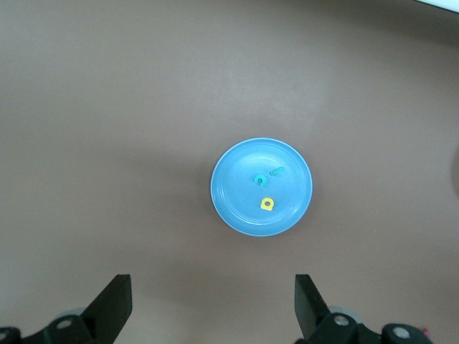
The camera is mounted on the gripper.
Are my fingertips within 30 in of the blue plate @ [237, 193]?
yes
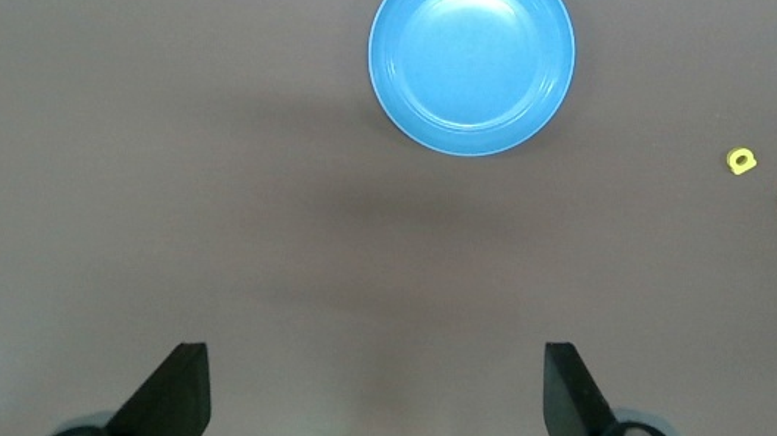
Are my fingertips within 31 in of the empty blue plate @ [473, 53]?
yes
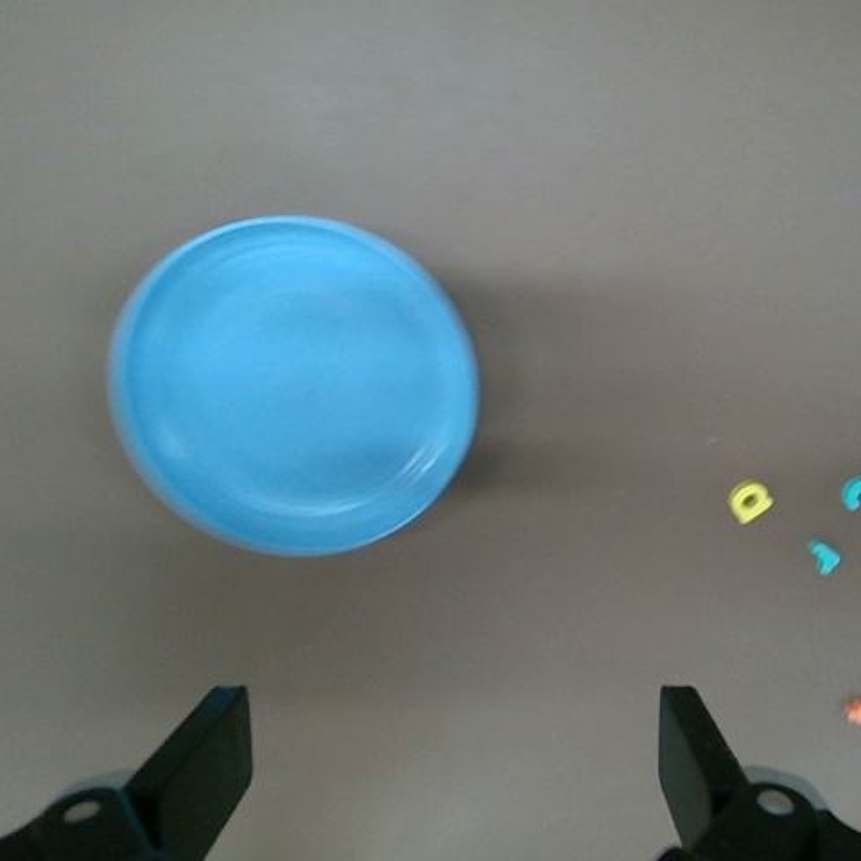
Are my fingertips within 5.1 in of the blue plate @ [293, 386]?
no
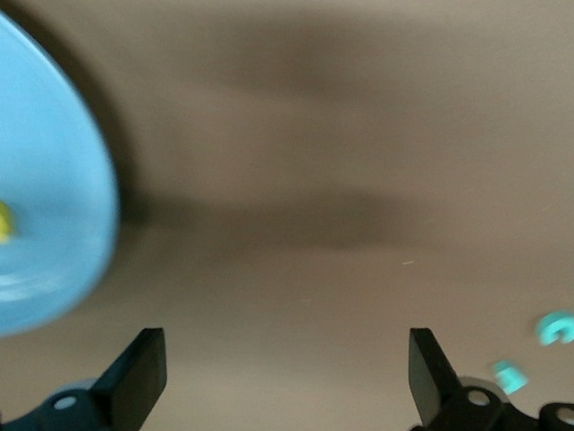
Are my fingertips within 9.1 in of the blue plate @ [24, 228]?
yes
